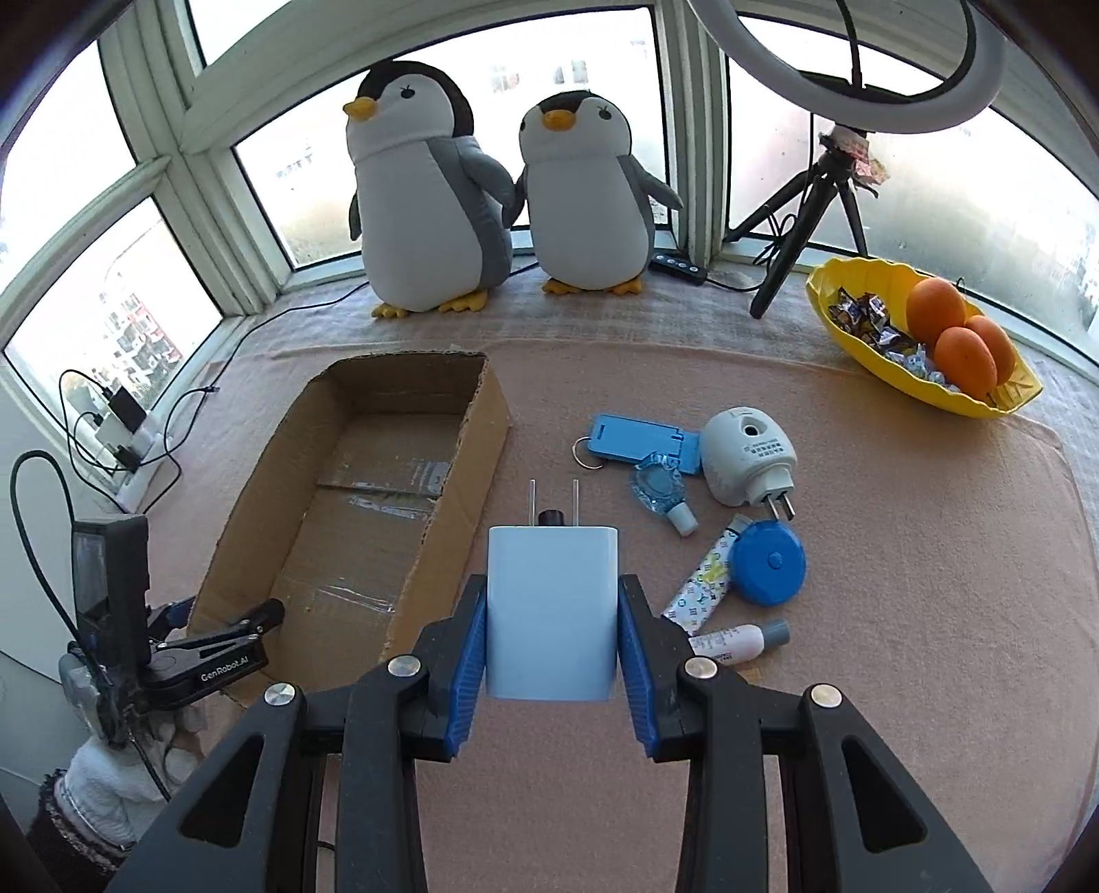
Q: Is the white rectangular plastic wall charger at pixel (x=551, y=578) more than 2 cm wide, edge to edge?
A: Yes.
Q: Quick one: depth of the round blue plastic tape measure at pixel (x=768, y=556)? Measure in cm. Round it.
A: 21 cm.
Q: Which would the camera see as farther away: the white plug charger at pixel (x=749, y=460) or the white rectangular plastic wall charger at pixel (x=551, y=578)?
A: The white plug charger.
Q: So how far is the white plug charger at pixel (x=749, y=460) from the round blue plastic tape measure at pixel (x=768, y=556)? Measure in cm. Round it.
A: 5 cm.
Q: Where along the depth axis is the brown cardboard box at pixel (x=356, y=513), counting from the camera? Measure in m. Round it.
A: 0.29 m.
